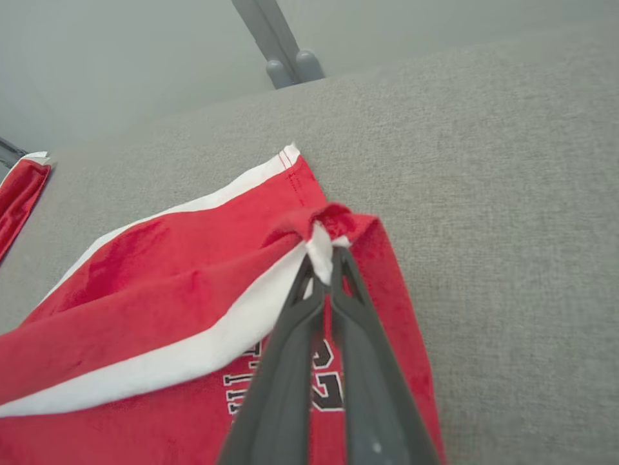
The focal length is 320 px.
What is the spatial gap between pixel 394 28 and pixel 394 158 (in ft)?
1.332

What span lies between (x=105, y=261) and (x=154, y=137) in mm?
190

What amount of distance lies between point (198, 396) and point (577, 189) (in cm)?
23.6

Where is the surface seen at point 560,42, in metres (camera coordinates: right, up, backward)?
(0.182, 0.138, -0.221)

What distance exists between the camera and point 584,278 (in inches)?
5.75

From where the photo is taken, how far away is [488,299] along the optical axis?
0.158 metres

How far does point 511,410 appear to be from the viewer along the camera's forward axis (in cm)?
13.5

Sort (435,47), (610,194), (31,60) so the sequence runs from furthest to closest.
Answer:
(31,60) → (435,47) → (610,194)

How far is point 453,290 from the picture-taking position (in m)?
0.166

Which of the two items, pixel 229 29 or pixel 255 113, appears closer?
pixel 255 113

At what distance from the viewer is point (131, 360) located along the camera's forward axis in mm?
168

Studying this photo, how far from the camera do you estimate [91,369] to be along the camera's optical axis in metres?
0.167

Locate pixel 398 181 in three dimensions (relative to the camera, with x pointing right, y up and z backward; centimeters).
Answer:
(5.9, 3.4, -21.0)

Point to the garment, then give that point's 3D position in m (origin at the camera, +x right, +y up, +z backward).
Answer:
[160,310], at (-0.080, -0.042, -0.171)

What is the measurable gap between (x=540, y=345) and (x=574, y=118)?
5.49 inches

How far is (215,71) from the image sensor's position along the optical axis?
0.650 metres

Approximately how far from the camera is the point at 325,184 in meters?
0.232

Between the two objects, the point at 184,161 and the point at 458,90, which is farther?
the point at 184,161
